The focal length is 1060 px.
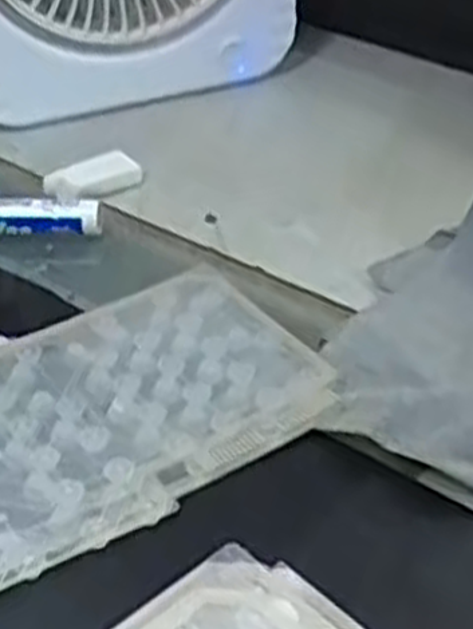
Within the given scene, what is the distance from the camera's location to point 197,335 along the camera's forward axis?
0.42m

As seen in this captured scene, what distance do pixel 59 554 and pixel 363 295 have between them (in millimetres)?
184

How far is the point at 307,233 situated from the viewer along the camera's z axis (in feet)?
1.61

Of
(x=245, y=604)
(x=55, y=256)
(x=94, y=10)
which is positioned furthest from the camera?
(x=94, y=10)

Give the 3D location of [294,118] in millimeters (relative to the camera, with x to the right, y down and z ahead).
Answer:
(31, -108, 591)

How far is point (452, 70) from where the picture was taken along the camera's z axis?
0.63 m

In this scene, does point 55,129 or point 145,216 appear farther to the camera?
point 55,129

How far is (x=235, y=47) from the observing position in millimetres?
599

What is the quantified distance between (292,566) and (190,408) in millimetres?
80

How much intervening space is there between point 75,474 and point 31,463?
0.055 feet

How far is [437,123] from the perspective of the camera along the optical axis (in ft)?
1.92

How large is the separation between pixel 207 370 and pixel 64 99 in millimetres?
235

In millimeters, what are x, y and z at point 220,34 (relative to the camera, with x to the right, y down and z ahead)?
(-9, -156, 593)

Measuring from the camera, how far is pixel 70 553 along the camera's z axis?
332mm

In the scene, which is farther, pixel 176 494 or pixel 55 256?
pixel 55 256

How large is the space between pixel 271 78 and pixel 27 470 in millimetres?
335

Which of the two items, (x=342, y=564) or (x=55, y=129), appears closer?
(x=342, y=564)

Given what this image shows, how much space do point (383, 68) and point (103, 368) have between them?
1.055ft

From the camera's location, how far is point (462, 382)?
1.278 feet

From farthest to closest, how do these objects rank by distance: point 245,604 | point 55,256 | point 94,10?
1. point 94,10
2. point 55,256
3. point 245,604

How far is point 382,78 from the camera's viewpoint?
635mm

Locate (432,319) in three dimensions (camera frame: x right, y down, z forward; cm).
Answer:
(7.6, 0.2, 42.6)

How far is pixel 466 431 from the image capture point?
35.8cm
